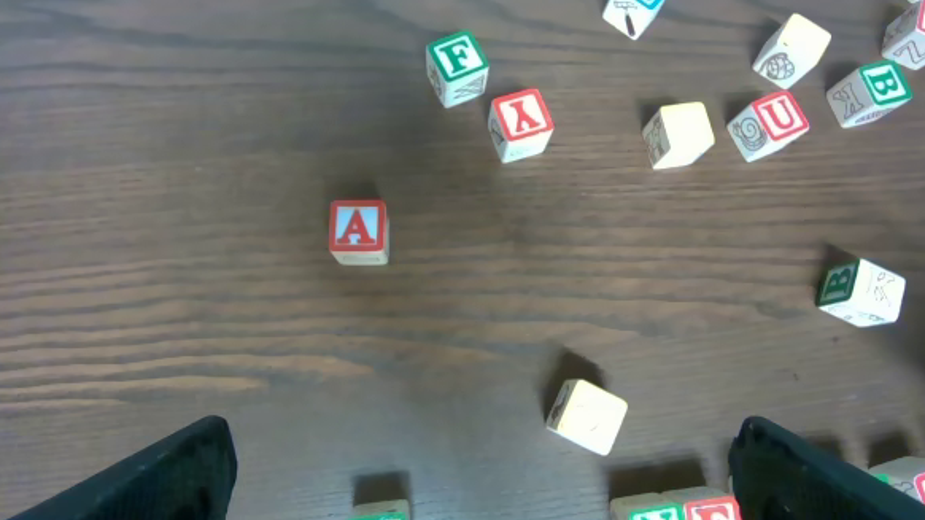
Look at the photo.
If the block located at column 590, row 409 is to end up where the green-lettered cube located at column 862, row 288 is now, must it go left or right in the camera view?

Right.

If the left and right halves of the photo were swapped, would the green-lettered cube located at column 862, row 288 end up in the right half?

No.

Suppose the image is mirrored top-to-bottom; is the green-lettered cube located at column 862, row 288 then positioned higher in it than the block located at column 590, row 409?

No.

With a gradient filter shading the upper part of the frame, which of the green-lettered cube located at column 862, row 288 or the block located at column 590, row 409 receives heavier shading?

The green-lettered cube.

